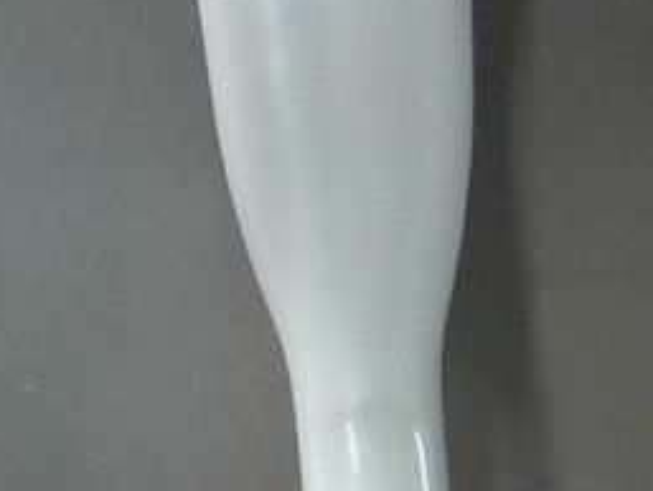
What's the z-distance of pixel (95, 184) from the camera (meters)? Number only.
0.225

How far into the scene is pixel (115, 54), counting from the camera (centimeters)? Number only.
21.6

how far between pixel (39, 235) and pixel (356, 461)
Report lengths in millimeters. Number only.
85

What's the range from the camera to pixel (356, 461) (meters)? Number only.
0.180

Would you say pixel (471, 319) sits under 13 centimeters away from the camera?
no

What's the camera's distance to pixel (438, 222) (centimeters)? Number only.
17.4

